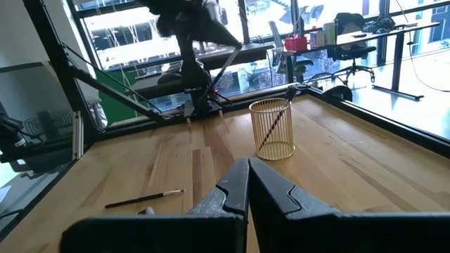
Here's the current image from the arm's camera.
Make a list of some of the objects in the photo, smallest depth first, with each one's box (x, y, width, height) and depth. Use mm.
- gold wire pen holder: [250, 98, 45, 62], 411 mm
- red container: [285, 35, 23, 16], 2496 mm
- white desk: [283, 22, 156, 78], 2552 mm
- black office chair: [328, 13, 49, 72], 2926 mm
- black office chair: [269, 21, 45, 61], 3311 mm

